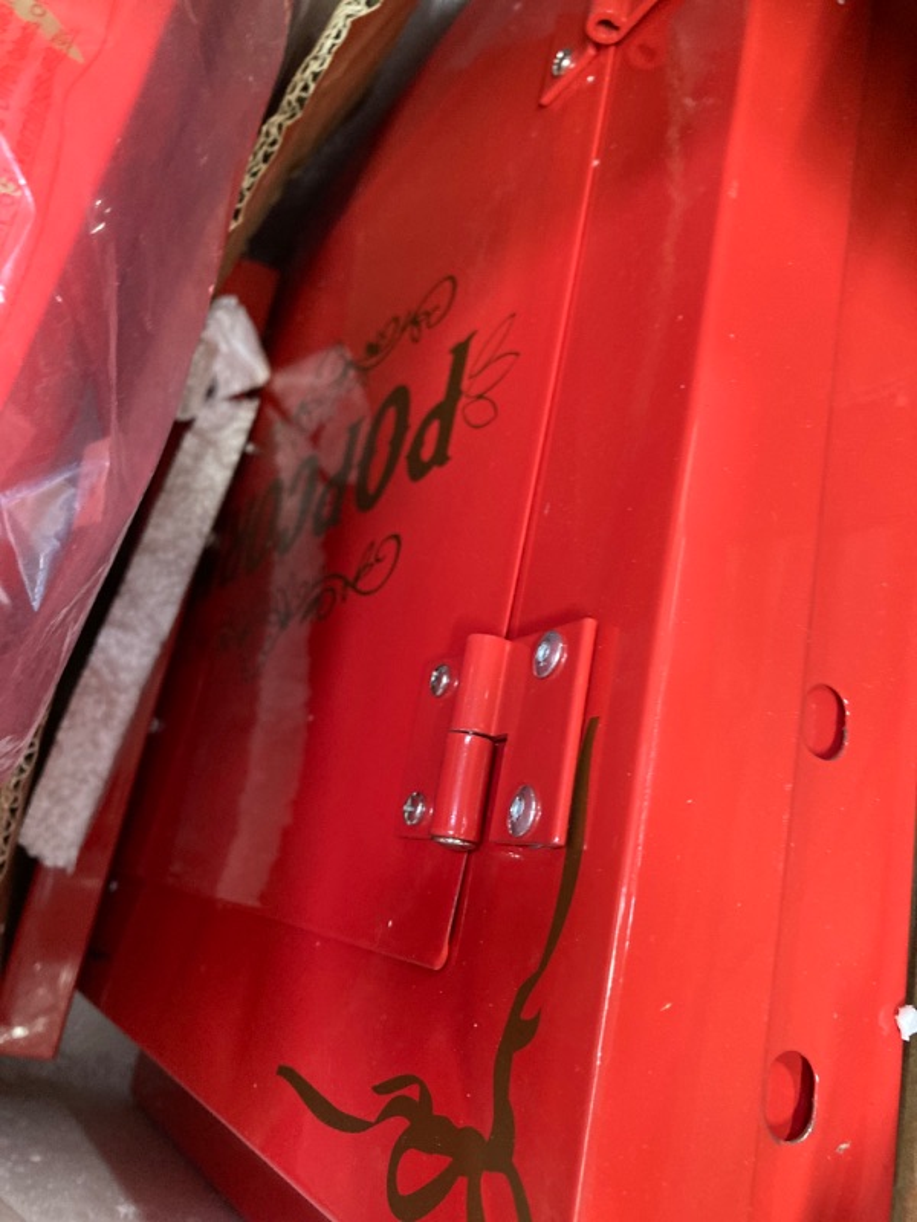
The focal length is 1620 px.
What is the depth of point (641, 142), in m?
0.334
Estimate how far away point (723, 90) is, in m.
0.315
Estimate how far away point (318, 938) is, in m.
0.344
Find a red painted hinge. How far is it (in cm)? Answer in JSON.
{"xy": [500, 740], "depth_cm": 31.0}
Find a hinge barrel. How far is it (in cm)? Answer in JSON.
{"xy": [462, 790], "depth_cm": 30.6}
